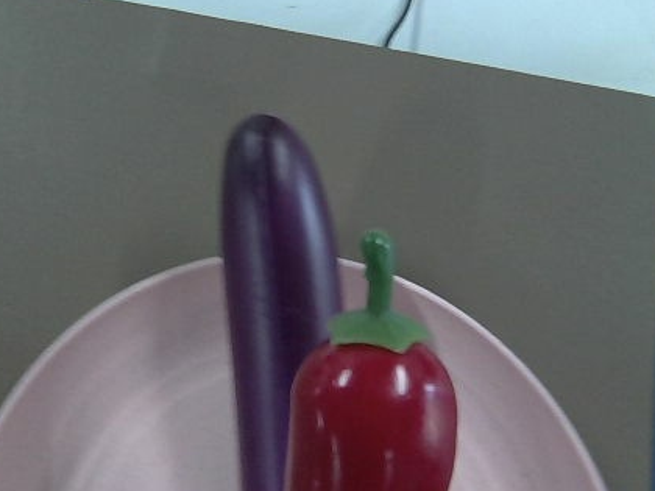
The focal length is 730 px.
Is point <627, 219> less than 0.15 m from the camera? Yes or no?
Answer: no
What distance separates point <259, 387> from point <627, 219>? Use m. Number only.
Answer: 0.176
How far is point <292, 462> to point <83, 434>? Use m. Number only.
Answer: 0.172
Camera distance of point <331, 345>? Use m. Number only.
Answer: 0.135
